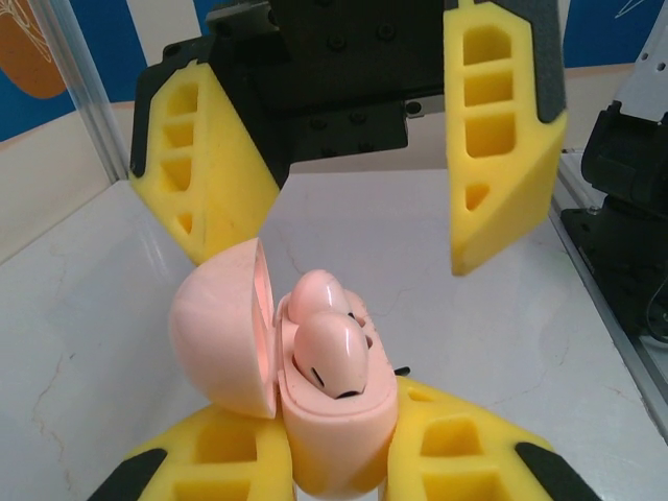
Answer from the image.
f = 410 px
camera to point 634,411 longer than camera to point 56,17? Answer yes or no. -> no
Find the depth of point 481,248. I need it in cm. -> 9.4 cm
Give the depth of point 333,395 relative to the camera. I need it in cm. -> 6.5 cm
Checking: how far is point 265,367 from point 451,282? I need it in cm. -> 37.3 cm
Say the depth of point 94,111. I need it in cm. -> 72.6 cm
